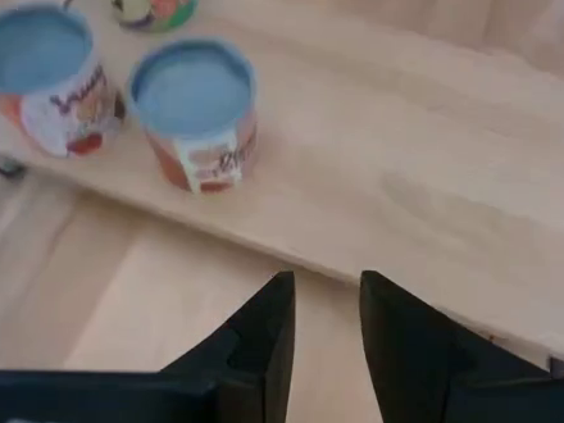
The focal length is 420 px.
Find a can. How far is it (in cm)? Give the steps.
Location: (31, 62)
Edges: (8, 118), (91, 38)
Size in the image = √((91 − 8)² + (118 − 38)²) = 115 px
Actual size ≈ 6.0 cm
Distance from the camera = focal length × actual size / size in the image = 420 × 6.0 / 115 = 21.9 cm
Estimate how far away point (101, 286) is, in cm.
25.9
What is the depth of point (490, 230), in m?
0.24
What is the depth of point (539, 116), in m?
0.28
